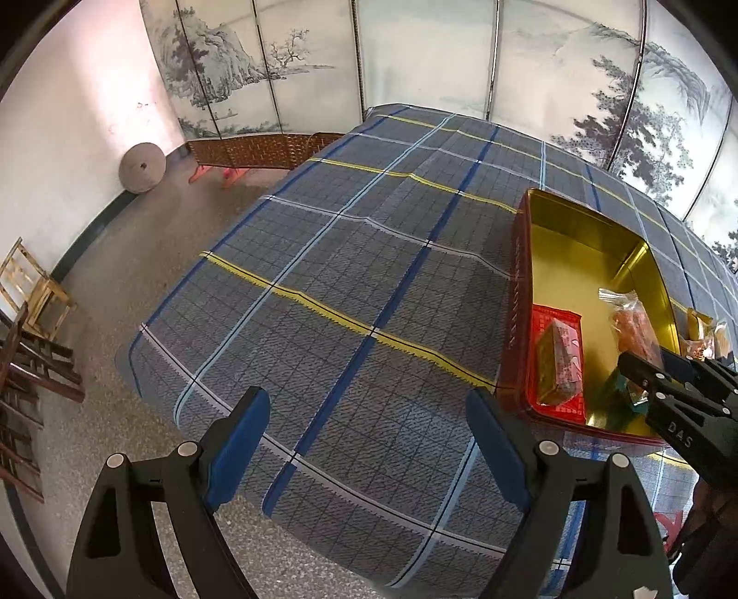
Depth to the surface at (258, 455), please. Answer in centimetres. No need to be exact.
17 centimetres
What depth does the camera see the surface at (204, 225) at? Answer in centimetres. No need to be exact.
136 centimetres
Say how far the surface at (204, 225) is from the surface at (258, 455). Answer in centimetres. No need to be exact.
158 centimetres
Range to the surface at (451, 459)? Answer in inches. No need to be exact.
6 inches
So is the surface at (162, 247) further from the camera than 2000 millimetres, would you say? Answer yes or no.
no
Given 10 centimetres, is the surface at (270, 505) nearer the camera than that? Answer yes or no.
no
